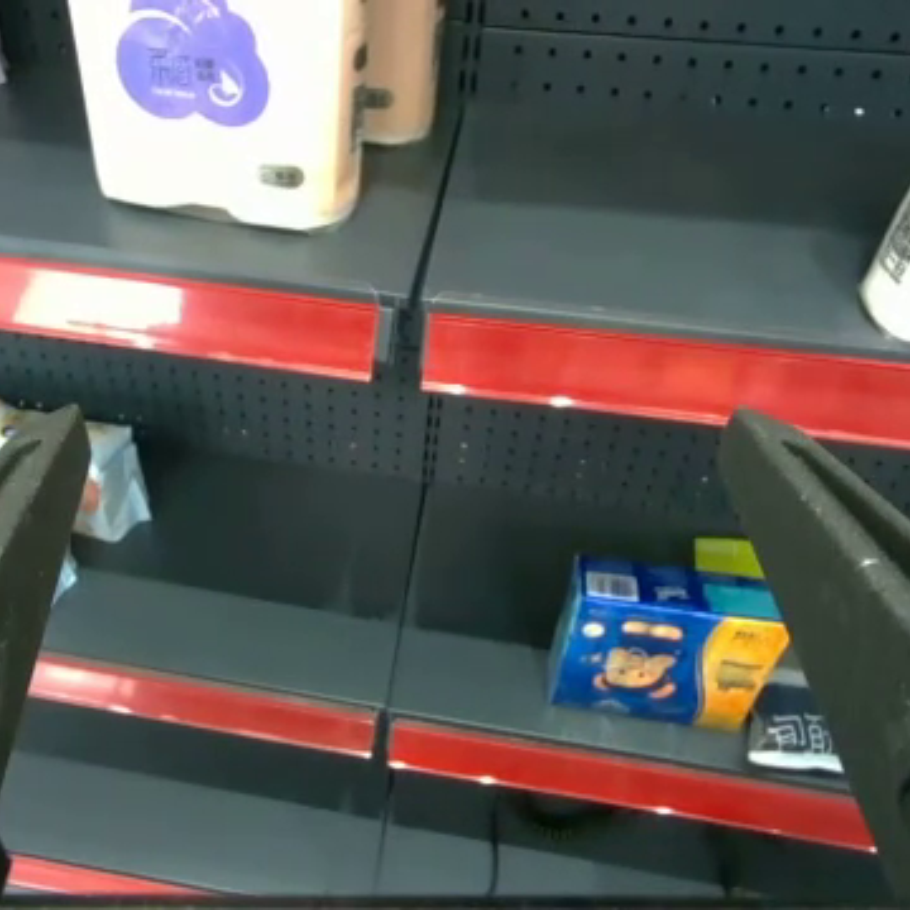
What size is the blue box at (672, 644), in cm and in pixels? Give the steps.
Actual size ≈ 16.2 cm
Opposite edges: (559, 628), (780, 660)
Size in pixels = sqrt((780 - 559)^2 + (660 - 628)^2) = 223 px
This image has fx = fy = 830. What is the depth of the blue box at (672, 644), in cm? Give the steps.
Distance from the camera = focal length * actual size / size in pixels = 830 * 16.2 / 223 = 60.3 cm
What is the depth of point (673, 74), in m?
0.574
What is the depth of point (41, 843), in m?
0.934
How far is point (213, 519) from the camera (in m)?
0.814
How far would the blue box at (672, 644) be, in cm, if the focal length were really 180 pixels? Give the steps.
Distance from the camera = focal length * actual size / size in pixels = 180 * 16.2 / 223 = 13.1 cm
